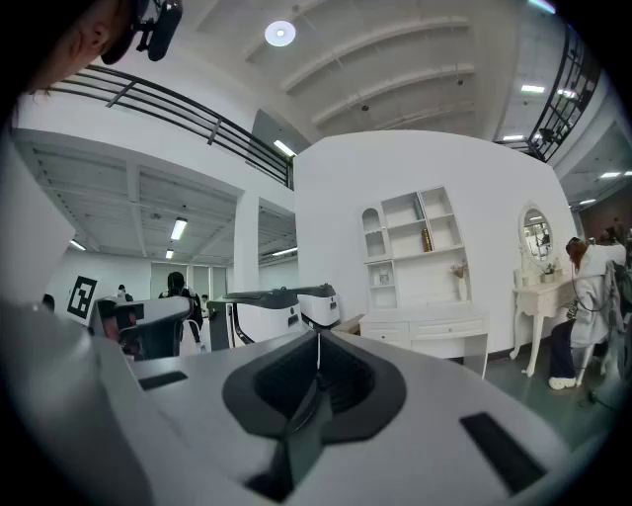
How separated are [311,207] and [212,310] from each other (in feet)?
6.416

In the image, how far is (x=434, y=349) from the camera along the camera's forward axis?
31.67 inches

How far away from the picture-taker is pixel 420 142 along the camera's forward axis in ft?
4.693

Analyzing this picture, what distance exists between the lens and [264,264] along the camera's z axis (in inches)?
225.75

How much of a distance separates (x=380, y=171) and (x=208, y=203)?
9.142ft

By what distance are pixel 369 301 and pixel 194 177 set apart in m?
2.437

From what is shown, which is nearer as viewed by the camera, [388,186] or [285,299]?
[285,299]

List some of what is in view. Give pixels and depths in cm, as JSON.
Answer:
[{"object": "desk", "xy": [424, 325], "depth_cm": 87.2}]

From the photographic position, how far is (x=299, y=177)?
8.424ft

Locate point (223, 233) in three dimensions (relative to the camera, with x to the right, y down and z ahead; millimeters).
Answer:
(-2183, -492, 3116)

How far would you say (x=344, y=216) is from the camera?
6.491 feet

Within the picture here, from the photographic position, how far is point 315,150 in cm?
242.9

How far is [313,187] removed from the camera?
2.349 m

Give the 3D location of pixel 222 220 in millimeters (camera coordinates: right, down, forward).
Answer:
(-2020, -726, 2822)

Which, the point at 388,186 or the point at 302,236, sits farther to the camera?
the point at 302,236

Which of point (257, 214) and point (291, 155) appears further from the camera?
point (291, 155)

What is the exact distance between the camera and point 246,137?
6.901 ft

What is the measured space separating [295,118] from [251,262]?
416.7 centimetres
